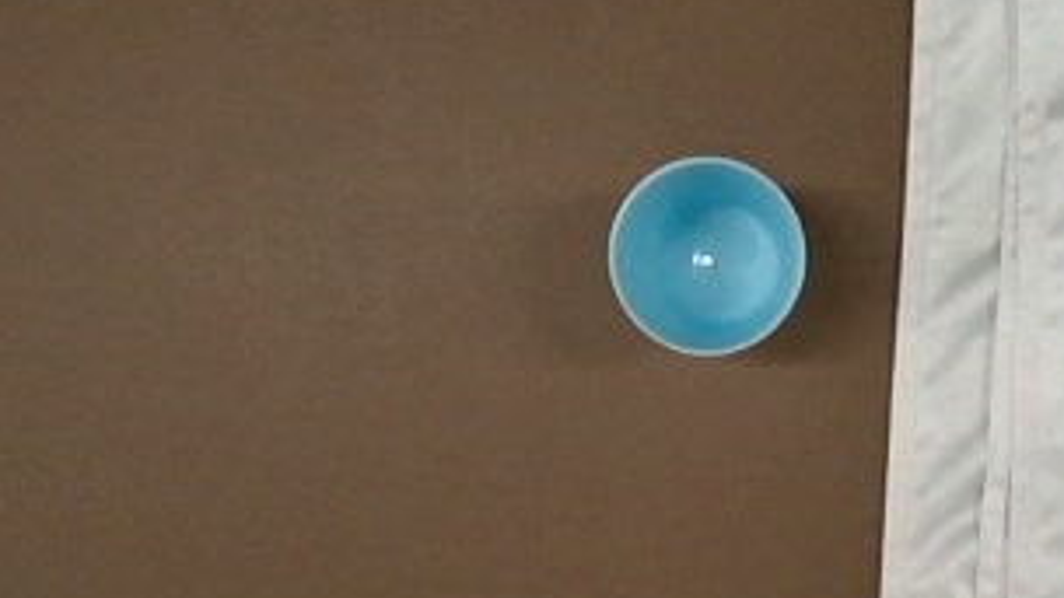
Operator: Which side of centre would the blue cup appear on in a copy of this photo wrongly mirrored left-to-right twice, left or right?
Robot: right
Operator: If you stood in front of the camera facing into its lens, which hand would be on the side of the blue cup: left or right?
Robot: left
